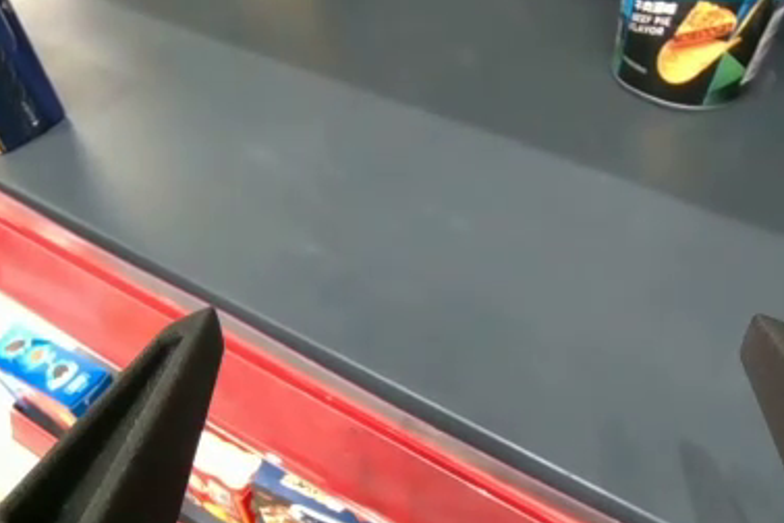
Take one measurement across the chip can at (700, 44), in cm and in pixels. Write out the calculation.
Real size ≈ 6.7 cm
Endpoints: (617, 44), (770, 44)
Apparent size = 770 - 617 = 153 px
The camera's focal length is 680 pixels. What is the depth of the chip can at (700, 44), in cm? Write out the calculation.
Distance = focal length * real size / apparent size = 680 * 6.7 / 153 = 29.8 cm
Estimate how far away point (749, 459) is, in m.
0.206
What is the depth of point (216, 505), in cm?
56.0
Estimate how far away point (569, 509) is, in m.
0.202
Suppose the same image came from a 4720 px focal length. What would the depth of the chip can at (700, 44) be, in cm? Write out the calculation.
Distance = focal length * real size / apparent size = 4720 * 6.7 / 153 = 206.7 cm
